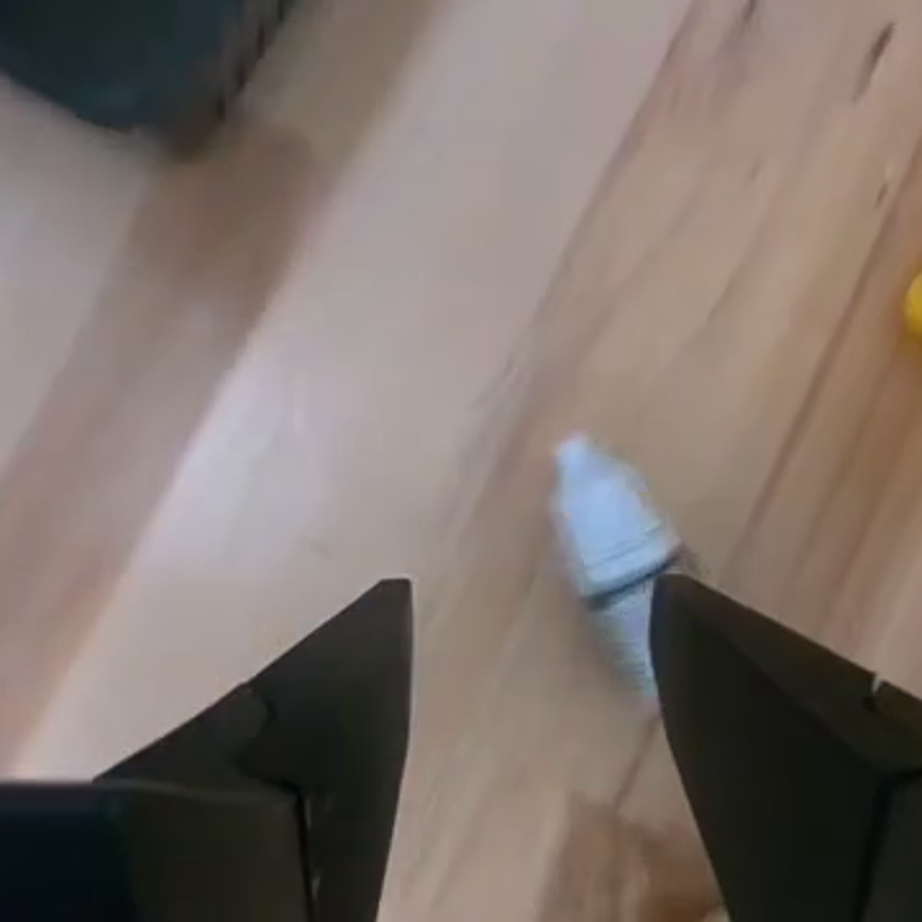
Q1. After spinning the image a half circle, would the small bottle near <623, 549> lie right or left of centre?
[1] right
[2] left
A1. 2

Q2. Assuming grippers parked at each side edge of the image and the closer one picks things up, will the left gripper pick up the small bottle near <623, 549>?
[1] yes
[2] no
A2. 2

